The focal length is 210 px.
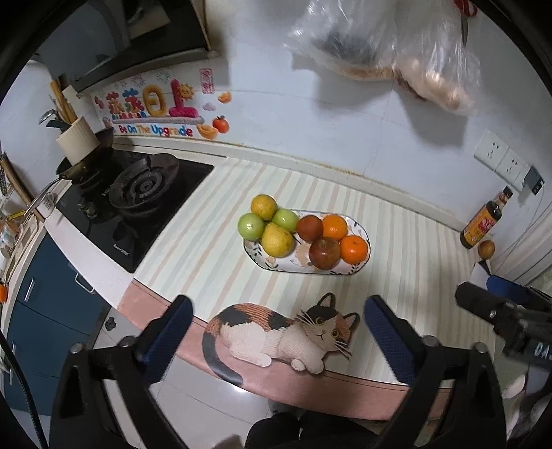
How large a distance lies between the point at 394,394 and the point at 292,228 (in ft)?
1.34

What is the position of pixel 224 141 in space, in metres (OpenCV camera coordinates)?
(-0.167, -0.294, 0.612)

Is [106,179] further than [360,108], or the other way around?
[106,179]

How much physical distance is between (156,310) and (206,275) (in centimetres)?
13.5

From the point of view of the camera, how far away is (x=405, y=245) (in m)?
0.47

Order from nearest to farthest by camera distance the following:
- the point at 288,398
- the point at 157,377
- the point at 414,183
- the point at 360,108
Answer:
1. the point at 157,377
2. the point at 288,398
3. the point at 360,108
4. the point at 414,183

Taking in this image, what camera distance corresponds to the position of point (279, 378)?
0.31 metres

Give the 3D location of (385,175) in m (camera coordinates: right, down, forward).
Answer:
(0.292, -0.161, 0.504)

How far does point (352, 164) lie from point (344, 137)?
8.2cm

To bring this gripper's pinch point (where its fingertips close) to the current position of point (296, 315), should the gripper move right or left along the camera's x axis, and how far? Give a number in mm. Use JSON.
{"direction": "right", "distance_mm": 36}

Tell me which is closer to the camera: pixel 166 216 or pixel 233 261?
pixel 233 261

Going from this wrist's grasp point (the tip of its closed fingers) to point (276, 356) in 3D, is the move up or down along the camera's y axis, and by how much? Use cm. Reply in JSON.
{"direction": "down", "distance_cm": 18.1}

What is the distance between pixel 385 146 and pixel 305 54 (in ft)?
0.94

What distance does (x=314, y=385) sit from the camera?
0.980ft

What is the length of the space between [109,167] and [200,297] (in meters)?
0.68

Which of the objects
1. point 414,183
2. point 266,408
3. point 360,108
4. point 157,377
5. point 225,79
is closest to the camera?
point 157,377

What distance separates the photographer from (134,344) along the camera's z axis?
6.1cm

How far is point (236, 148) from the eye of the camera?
0.61 metres

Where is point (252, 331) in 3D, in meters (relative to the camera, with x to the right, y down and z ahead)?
(-0.045, 0.176, 0.356)

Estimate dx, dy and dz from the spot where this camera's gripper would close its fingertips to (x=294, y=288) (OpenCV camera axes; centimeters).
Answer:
(3.3, 7.1, 27.6)

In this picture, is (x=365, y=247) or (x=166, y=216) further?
(x=166, y=216)

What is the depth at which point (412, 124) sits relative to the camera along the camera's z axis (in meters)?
0.36

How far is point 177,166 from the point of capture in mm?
531

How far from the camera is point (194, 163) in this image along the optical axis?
62.2cm

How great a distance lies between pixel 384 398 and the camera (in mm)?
271

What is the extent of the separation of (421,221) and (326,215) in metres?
0.31

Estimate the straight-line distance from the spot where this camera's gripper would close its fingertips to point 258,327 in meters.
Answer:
0.27
